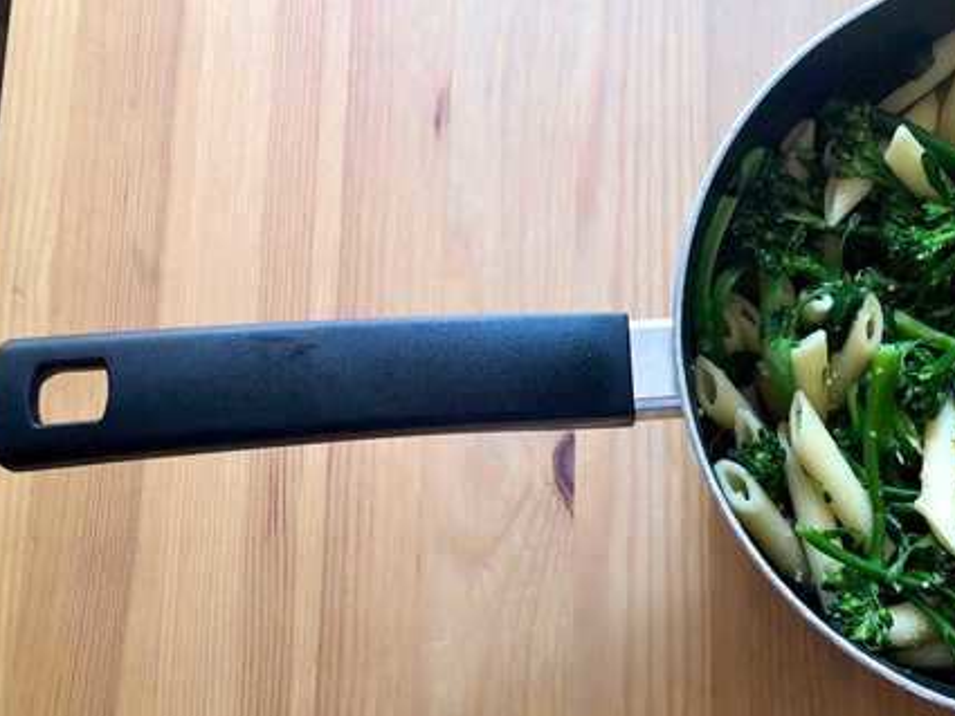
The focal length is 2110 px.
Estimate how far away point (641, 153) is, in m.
0.62
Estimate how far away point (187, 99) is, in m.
0.62
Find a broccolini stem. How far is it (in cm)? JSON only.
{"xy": [879, 434], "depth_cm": 56.1}
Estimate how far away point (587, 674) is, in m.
0.59
